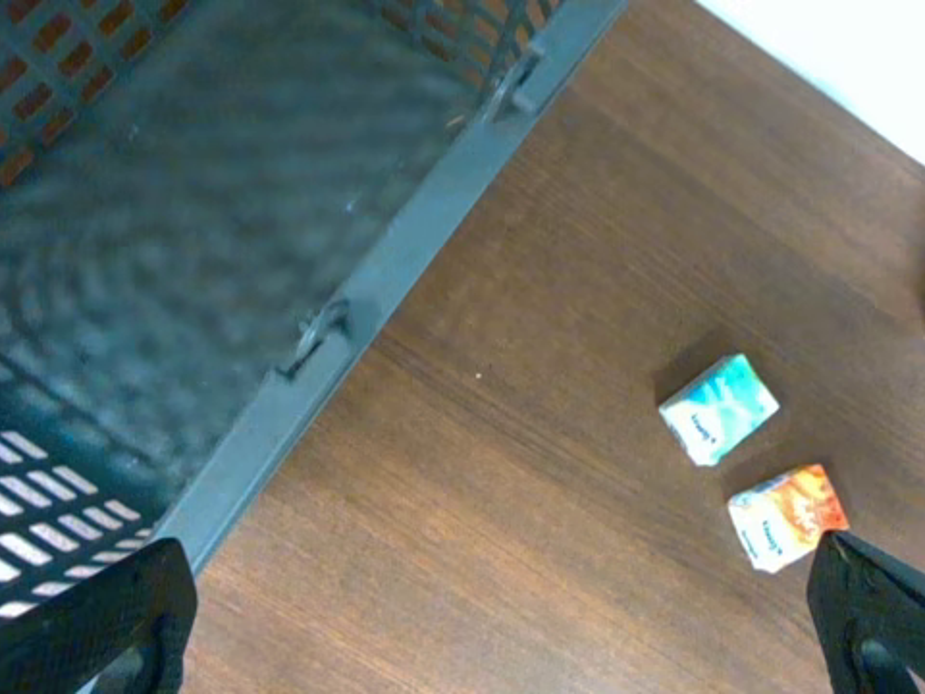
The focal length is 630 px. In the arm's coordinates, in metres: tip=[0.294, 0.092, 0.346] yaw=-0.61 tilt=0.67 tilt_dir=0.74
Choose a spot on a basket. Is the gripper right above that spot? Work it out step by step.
Basket: at (155, 270)
Going straight down, the gripper lands at: (418, 490)
Offset right in the picture ≈ -0.180 m
Offset up in the picture ≈ 0.140 m
Picture right, in the arm's axes = (cos(yaw), sin(yaw)) = (cos(-0.61), sin(-0.61)) = (0.820, -0.573)
Picture up, in the arm's axes = (-sin(yaw), cos(yaw)) = (0.573, 0.820)
Move = offset right × picture right + offset up × picture up = -0.180 × (0.820, -0.573) + 0.140 × (0.573, 0.820) = (-0.067, 0.218) m
Goal = tip + move = (0.294, 0.092) + (-0.067, 0.218) = (0.227, 0.310) m
Distance to move = √((-0.067)² + 0.218²) = 0.228 m
Lined up (within 0.02 m)? 0.228 ≥ 0.02, so no
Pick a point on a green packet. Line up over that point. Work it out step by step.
Green packet: at (725, 403)
Going straight down, the gripper lands at: (418, 490)
Offset right in the picture ≈ 0.221 m
Offset up in the picture ≈ 0.065 m
Picture right, in the arm's axes = (cos(yaw), sin(yaw)) = (cos(-0.61), sin(-0.61)) = (0.820, -0.573)
Picture up, in the arm's axes = (-sin(yaw), cos(yaw)) = (0.573, 0.820)
Move = offset right × picture right + offset up × picture up = 0.221 × (0.820, -0.573) + 0.065 × (0.573, 0.820) = (0.218, -0.073) m
Goal = tip + move = (0.294, 0.092) + (0.218, -0.073) = (0.512, 0.019) m
Distance to move = √(0.218² + (-0.073)²) = 0.230 m
Already lined up (within 0.02 m)? 0.230 ≥ 0.02, so no
